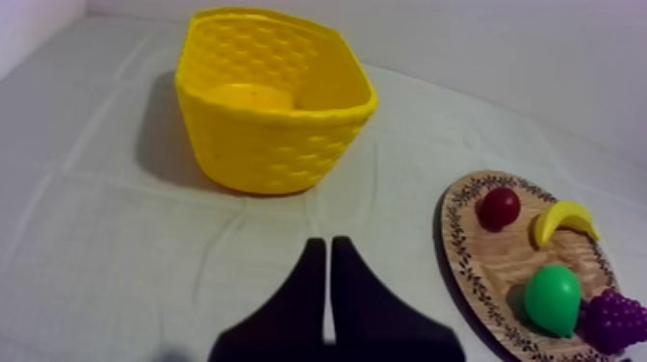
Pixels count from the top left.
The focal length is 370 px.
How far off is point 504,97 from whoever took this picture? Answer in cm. 71.5 cm
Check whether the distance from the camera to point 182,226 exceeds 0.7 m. No
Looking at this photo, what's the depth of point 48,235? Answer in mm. 271 mm
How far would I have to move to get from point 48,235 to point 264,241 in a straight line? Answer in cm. 21.0 cm
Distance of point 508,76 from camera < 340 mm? No
